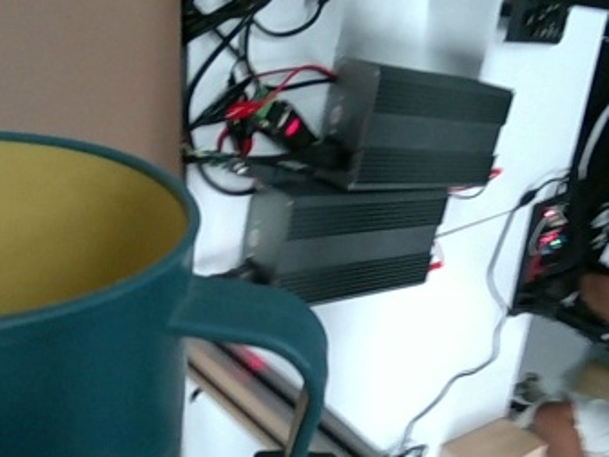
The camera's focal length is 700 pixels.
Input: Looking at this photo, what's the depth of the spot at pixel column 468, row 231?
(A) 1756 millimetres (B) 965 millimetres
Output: (B)
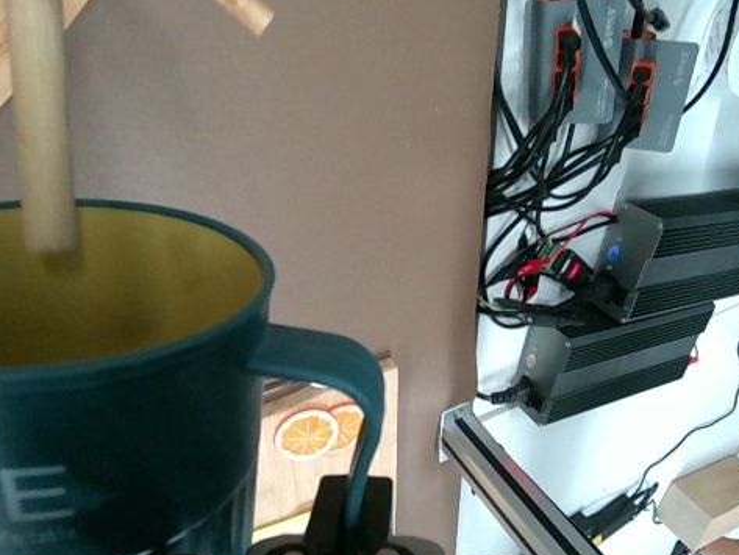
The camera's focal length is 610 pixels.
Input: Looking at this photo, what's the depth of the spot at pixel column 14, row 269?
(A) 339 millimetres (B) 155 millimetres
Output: (B)
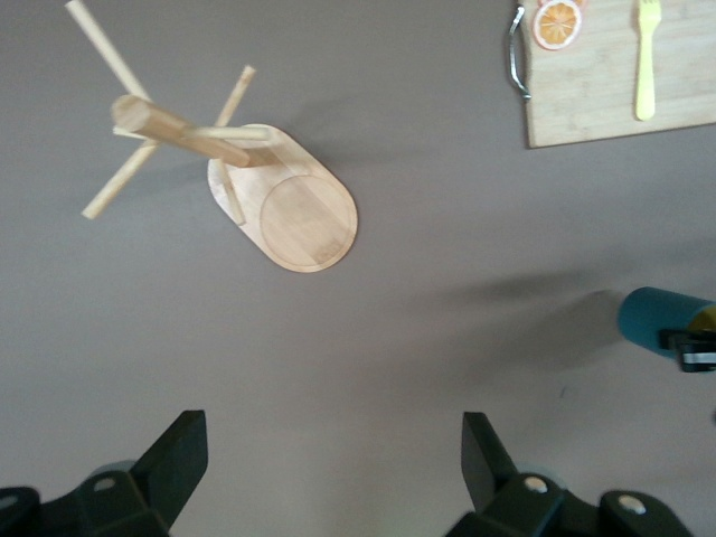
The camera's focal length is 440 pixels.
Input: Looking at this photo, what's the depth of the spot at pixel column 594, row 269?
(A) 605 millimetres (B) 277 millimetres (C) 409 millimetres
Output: (A)
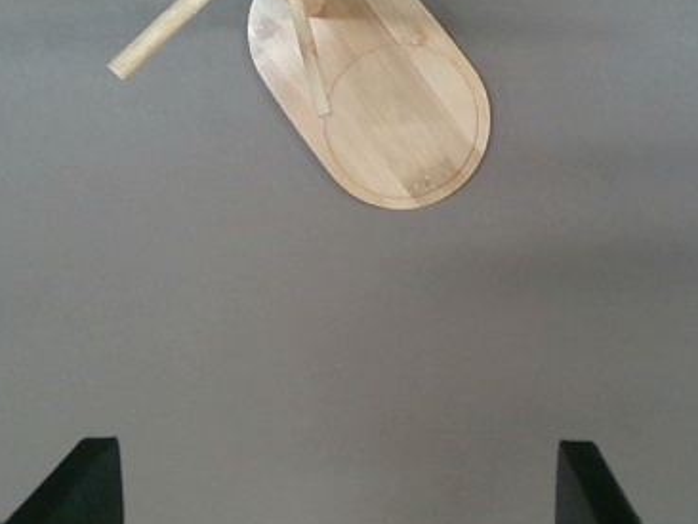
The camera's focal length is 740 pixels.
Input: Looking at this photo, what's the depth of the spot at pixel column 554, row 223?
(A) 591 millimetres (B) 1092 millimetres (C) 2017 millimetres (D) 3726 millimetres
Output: (A)
